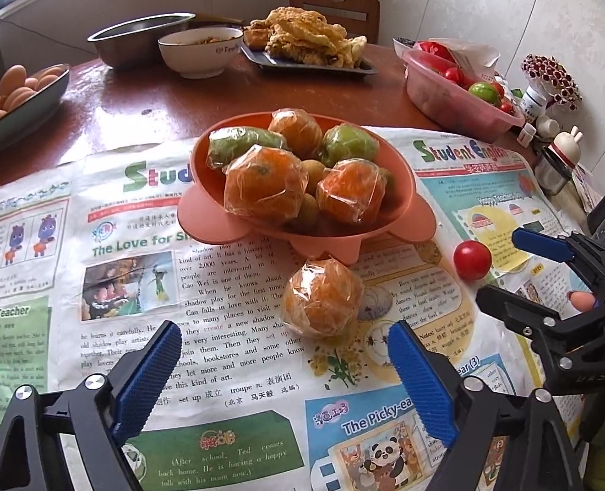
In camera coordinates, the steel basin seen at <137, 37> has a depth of 26.5 cm.
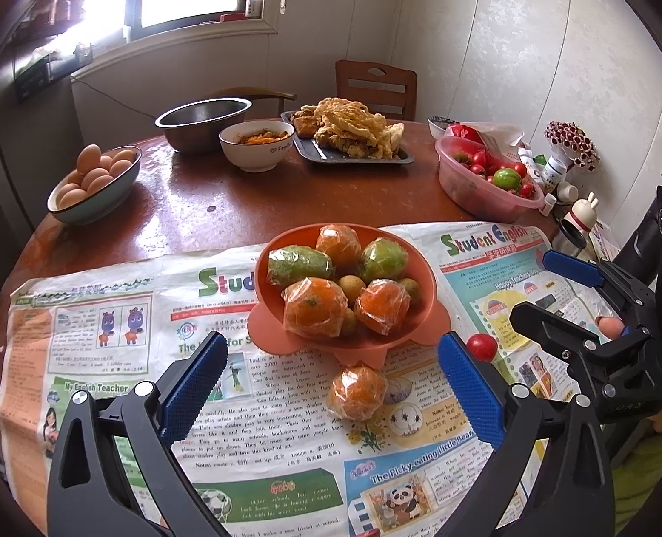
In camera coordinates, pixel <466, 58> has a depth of 68.6 cm.
